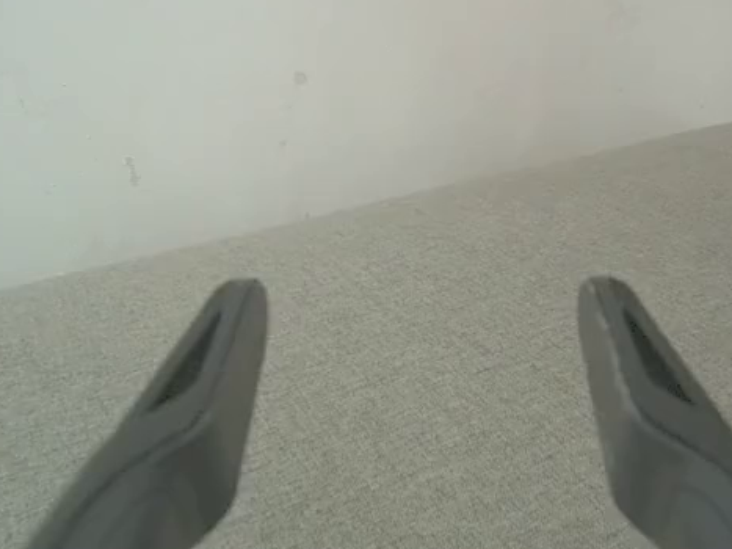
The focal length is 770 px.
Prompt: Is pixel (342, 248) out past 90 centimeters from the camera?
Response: No

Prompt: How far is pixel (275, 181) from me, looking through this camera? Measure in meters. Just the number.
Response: 0.578

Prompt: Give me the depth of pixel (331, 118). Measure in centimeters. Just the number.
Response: 57.3

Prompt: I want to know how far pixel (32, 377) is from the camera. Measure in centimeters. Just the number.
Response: 31.8

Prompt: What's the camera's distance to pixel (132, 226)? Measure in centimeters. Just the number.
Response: 54.9

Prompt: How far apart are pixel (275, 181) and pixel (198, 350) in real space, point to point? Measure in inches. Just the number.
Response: 19.5

